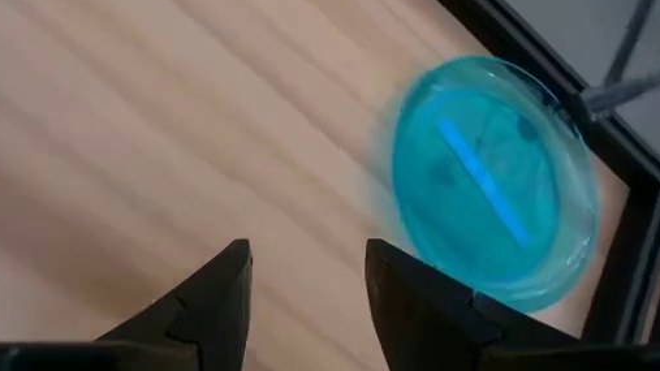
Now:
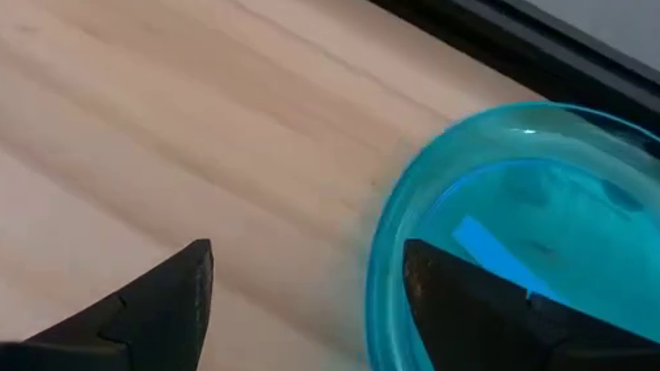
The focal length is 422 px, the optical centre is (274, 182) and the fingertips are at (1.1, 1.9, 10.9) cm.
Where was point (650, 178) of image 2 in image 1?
[543, 117]
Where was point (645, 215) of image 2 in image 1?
[539, 143]
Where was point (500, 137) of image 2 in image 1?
[469, 73]
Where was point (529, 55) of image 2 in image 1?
[486, 20]
